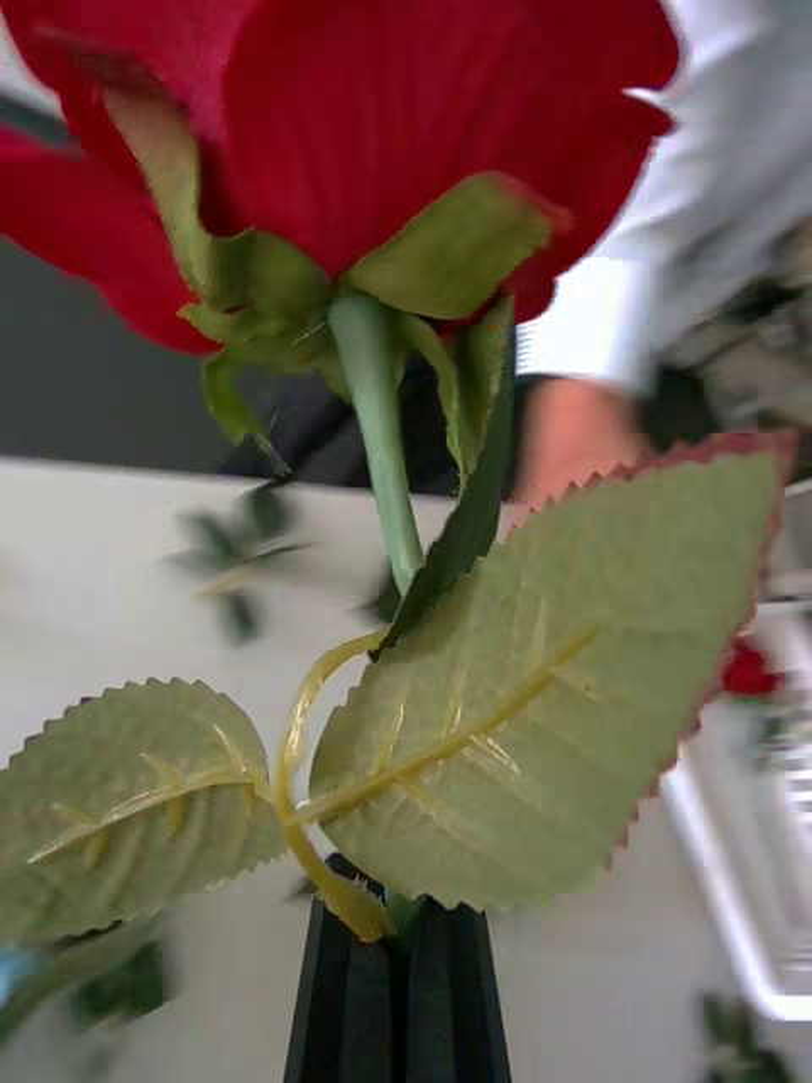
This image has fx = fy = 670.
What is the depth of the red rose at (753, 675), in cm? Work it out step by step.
True span ≈ 5.6 cm
Edges: (746, 696), (761, 653)
Span in pixels = √((761 - 746)² + (696 - 653)²) = 46 px
Distance = focal length × true span / span in pixels = 670 × 5.6 / 46 = 81.6 cm
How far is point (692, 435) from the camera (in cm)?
299.5
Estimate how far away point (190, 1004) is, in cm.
37.1
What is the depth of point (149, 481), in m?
0.513
